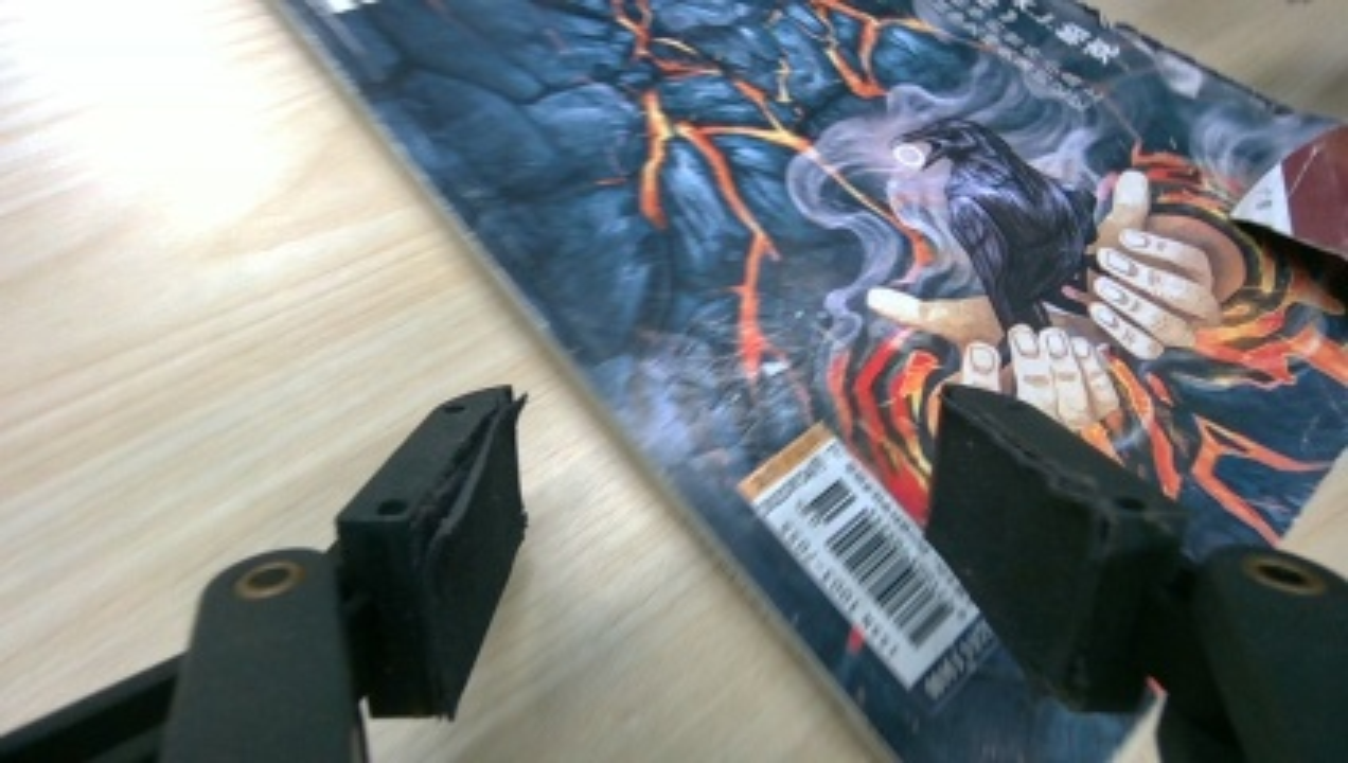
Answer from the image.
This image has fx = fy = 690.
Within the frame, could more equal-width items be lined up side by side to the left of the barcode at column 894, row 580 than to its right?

Yes

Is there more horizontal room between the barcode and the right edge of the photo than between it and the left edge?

No

